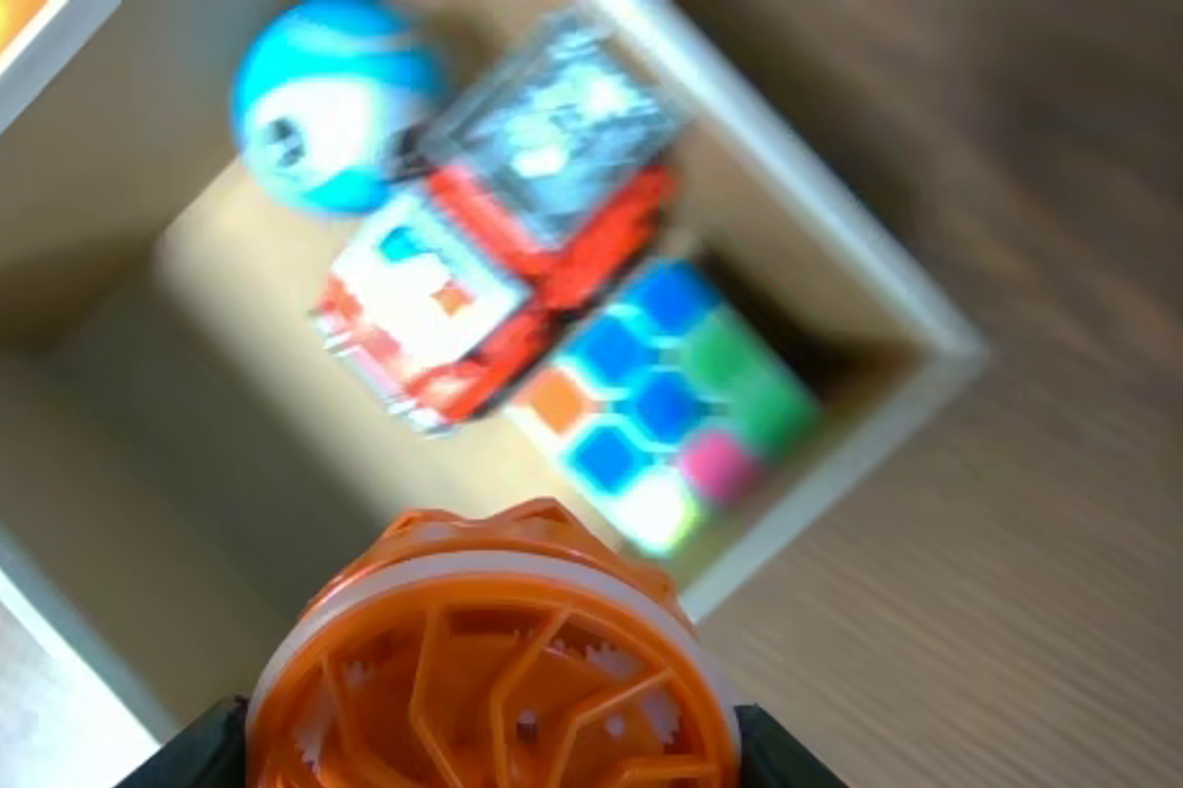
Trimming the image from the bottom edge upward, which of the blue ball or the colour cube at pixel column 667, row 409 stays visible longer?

the blue ball

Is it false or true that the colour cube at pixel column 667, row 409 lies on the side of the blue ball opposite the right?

false

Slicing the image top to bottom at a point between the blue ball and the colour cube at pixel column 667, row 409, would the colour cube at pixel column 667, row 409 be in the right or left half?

right

